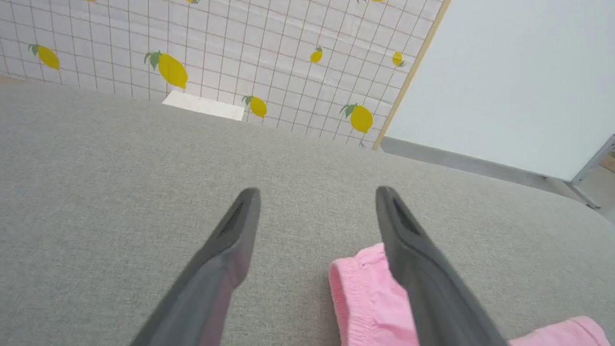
Out of the spot at (x=532, y=61) and the spot at (x=102, y=340), which one is the farther away?
Answer: The spot at (x=532, y=61)
How far from the camera would you say the spot at (x=308, y=48) is? A rough figure will do.
Answer: About 826 millimeters
Give me the difference in range between the spot at (x=557, y=254) and the spot at (x=40, y=253), the first being farther. A rough figure will do.
Answer: About 181 millimeters
